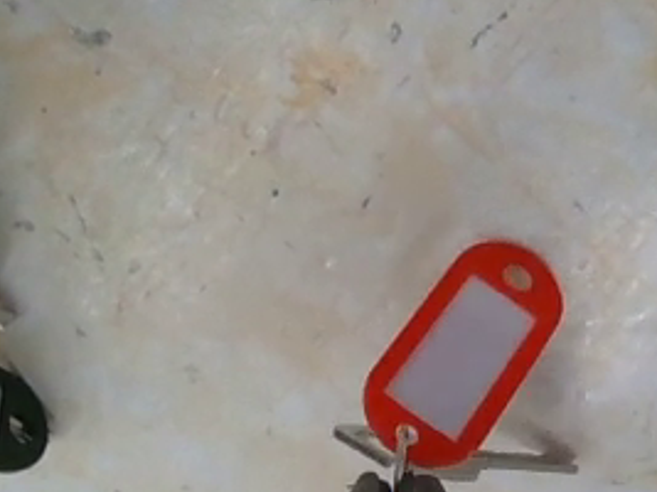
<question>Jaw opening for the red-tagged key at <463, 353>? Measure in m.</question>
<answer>0.022 m</answer>
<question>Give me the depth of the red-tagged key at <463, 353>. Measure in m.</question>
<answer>0.165 m</answer>
